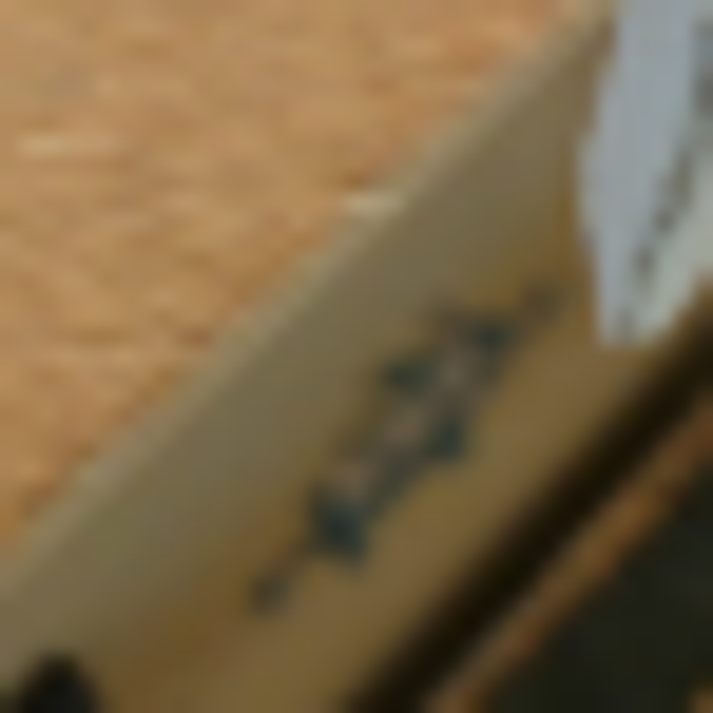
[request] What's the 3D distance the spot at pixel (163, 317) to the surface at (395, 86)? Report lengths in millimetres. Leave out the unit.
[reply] 53
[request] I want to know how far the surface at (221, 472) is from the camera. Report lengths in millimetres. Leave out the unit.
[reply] 329
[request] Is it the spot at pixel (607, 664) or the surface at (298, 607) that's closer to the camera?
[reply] spot at pixel (607, 664)
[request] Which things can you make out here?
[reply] A grainy orange-tan surface, an olive-tan strip with a dark marking, a pale grey piece with dark marks, and some dark areas.
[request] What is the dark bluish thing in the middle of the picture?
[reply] A blurry dark marking or decoration
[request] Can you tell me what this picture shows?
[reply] It is a very blurry close-up of a diagonal olive-tan strip with a dark bluish marking, beside a grainy orange-tan surface, with a pale grey piece at the upper right and dark areas at the bottom.
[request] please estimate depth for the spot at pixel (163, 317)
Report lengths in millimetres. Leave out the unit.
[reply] 298
